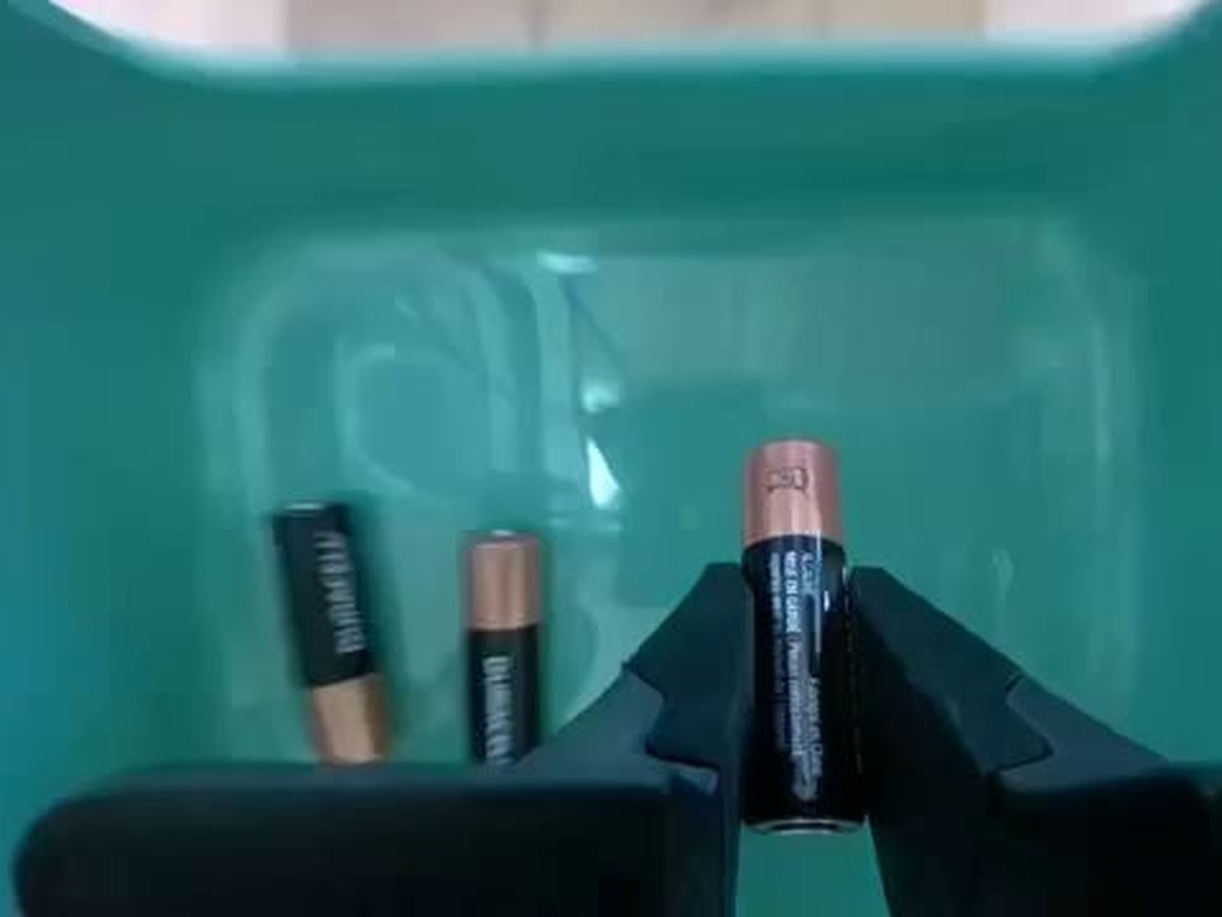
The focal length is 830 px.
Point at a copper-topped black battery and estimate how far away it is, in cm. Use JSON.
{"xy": [803, 775], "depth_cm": 8.4}
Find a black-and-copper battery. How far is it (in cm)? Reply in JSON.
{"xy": [316, 536], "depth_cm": 14.6}
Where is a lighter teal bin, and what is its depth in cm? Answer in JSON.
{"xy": [462, 289], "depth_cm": 15.6}
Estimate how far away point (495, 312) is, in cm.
15.7
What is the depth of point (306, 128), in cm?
11.8
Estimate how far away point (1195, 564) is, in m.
0.16
